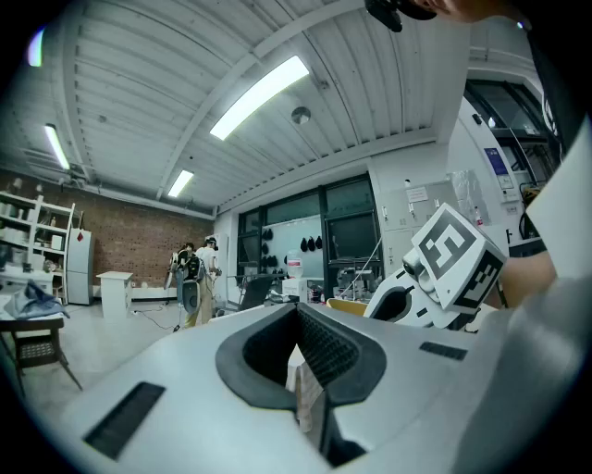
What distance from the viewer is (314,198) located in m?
3.569

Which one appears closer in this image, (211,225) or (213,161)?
(213,161)

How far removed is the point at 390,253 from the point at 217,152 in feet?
11.887

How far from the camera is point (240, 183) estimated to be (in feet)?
12.365

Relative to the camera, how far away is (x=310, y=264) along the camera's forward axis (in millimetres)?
3382

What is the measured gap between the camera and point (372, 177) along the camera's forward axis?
7.964ft

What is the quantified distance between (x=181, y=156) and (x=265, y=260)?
11.127ft

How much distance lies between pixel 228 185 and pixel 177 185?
1.448 m

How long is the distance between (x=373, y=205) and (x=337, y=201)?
867mm

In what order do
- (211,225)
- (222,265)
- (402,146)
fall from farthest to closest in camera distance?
(211,225), (222,265), (402,146)

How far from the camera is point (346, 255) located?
300.6 centimetres

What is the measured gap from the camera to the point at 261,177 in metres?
3.548

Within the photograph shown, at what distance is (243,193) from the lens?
433.3 centimetres

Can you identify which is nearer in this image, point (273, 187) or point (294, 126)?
point (294, 126)

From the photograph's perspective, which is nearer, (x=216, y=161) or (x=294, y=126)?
(x=294, y=126)

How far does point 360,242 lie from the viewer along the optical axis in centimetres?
287.0

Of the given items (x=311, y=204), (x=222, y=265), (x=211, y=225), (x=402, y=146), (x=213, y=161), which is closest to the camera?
(x=402, y=146)

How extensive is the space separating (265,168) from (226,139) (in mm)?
1173

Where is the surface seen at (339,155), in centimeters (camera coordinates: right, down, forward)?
(92.4, -175.3, 270.7)

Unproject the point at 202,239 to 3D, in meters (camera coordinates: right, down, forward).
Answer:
(-3.933, 0.099, 5.137)

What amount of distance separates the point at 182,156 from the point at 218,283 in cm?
377.8

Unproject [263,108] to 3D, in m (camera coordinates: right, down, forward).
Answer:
(-0.520, -1.966, 1.663)

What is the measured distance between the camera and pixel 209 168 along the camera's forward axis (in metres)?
2.866
